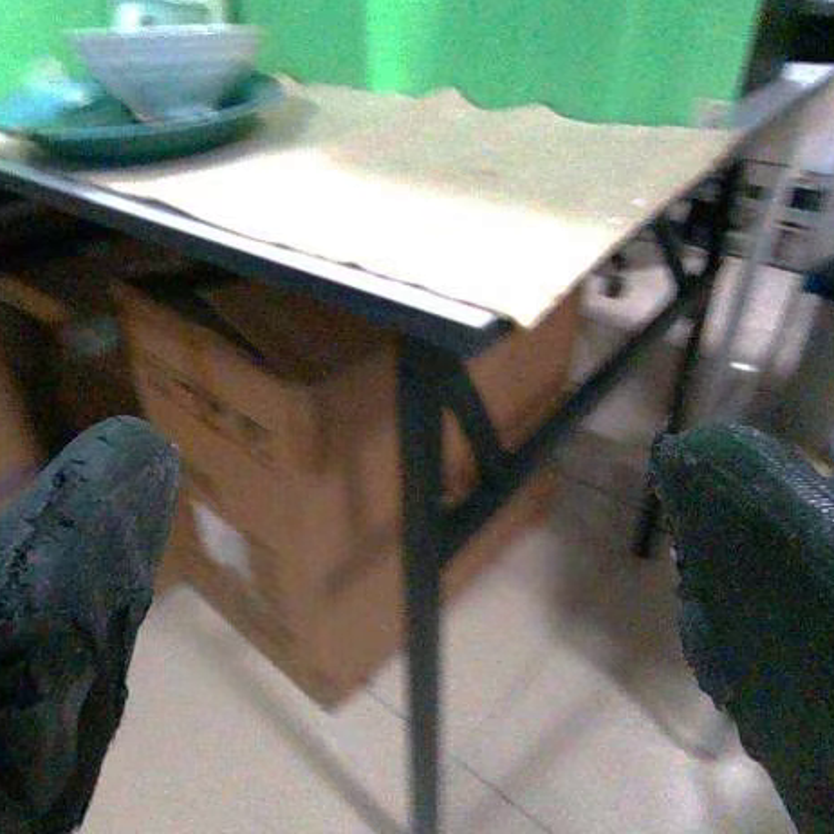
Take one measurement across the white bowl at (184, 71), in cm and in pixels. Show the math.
True size ~ 11.9 cm
Edges: (92, 74), (252, 70)
Size in pixels = sqrt((252 - 92)**2 + (74 - 70)**2) = 160 px
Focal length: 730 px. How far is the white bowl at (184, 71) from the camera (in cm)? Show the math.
Depth = focal length * true size / size in pixels = 730 * 11.9 / 160 = 54.3 cm
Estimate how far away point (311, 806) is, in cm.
79.0
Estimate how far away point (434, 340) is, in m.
0.309
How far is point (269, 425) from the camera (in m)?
0.667
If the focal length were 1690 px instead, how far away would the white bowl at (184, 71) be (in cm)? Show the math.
Depth = focal length * true size / size in pixels = 1690 * 11.9 / 160 = 125.7 cm
